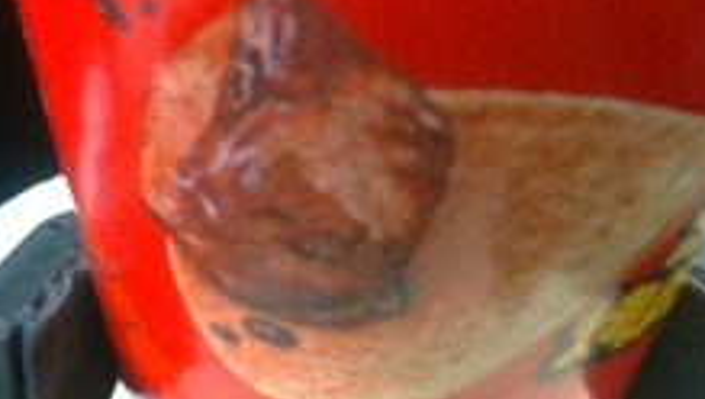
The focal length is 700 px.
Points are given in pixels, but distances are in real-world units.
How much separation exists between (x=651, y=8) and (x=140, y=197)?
0.122ft

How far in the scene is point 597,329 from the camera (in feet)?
0.211

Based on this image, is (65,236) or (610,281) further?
(65,236)

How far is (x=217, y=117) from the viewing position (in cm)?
4.6

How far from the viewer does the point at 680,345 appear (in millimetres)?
83

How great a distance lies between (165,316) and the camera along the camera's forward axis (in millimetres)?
61

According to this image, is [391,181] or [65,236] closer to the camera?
[391,181]

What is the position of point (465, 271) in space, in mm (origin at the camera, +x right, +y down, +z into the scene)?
(8, 5, 54)

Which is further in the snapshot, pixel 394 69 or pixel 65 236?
pixel 65 236

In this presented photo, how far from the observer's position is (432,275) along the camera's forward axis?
5.3 centimetres

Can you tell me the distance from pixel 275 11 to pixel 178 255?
0.023 meters

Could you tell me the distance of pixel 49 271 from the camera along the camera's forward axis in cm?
7.6

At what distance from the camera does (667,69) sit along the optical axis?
0.046 meters

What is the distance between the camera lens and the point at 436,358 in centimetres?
6.0

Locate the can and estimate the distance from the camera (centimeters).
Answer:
[384,130], 4.5 centimeters

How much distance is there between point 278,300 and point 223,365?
1.1 centimetres

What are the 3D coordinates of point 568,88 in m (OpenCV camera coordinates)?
(0.013, -0.007, 0.045)
